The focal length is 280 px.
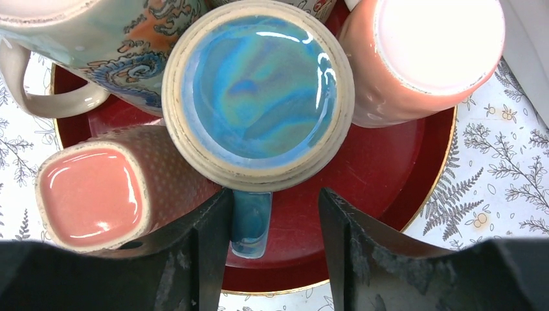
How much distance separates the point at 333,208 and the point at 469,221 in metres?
0.199

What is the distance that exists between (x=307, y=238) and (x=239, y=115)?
0.149 meters

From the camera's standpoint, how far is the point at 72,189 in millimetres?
125

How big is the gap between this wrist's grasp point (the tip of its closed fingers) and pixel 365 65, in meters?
0.085

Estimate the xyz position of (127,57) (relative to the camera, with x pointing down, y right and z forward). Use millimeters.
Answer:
(-43, -64, 119)

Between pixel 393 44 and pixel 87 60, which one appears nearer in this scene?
pixel 87 60

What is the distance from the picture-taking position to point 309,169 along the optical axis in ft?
0.392

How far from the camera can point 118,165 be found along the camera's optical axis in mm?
125

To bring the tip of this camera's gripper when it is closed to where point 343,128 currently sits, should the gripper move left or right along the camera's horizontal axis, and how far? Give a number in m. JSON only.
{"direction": "right", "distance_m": 0.029}

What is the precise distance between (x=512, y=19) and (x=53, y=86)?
1.115 ft

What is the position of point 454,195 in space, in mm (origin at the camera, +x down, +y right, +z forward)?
(32, 155, 242)

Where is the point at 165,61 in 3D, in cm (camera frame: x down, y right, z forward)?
(-4.8, -5.6, 13.9)

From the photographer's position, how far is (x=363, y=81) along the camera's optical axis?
6.29 inches

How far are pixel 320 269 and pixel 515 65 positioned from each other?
9.14 inches

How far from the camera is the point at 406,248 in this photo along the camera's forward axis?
0.222ft

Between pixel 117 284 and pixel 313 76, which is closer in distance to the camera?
pixel 117 284

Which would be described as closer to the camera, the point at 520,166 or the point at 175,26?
the point at 175,26

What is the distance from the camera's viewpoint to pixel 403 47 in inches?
5.68

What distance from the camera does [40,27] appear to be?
0.090 meters

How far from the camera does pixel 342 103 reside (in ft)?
0.387

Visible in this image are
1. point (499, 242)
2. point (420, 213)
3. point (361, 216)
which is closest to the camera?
point (499, 242)

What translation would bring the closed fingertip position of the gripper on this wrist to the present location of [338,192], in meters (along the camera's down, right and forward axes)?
(0.010, 0.052, 0.085)

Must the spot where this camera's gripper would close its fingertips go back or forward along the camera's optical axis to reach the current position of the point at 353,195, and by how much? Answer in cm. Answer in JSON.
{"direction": "forward", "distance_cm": 8.5}

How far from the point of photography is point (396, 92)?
149 mm

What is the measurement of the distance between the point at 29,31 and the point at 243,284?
0.193 m

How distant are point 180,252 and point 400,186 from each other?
20.9cm

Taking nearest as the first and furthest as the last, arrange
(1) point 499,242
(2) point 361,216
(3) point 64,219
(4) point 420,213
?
(1) point 499,242 → (2) point 361,216 → (3) point 64,219 → (4) point 420,213
